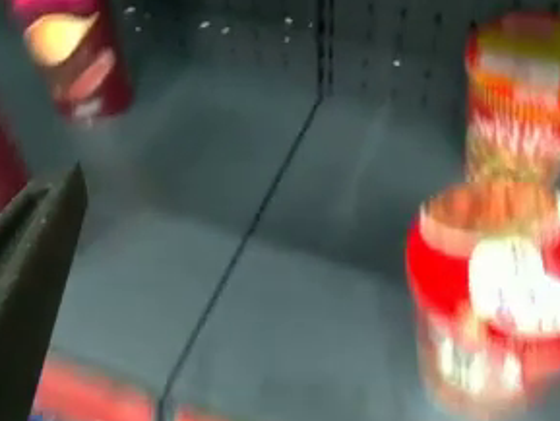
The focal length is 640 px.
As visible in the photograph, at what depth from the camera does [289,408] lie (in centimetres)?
36.9

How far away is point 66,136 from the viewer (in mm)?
518

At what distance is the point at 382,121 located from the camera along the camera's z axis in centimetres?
52.0

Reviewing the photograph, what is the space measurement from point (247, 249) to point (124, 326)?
0.096 m

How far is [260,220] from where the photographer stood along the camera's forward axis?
0.460m

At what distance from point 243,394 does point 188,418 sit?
0.034m

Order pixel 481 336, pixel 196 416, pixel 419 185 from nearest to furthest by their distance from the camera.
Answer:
pixel 481 336 < pixel 196 416 < pixel 419 185

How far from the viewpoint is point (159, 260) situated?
441 millimetres

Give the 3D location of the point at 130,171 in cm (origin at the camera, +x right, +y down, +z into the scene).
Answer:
(-11.6, -3.0, 49.4)

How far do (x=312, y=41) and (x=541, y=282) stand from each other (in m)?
0.297

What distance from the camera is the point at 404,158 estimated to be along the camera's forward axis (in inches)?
19.34

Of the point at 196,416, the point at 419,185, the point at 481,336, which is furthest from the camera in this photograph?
the point at 419,185

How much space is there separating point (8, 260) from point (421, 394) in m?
0.318

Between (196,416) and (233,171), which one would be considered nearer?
(196,416)

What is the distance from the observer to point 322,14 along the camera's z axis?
495mm

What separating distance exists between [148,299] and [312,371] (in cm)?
11.9

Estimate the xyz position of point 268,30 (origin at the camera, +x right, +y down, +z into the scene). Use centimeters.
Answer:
(-1.0, -14.8, 52.2)

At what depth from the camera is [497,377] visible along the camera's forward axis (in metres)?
0.304

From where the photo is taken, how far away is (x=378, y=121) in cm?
52.0

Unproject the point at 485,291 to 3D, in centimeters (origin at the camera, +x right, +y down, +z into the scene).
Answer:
(9.3, 3.7, 29.0)

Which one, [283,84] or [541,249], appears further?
[283,84]

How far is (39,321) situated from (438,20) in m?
0.425

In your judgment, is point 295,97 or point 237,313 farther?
point 295,97
